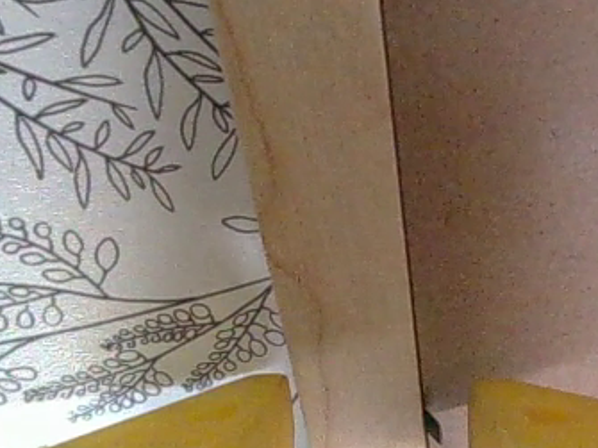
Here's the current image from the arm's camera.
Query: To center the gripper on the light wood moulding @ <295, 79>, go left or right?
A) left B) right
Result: A
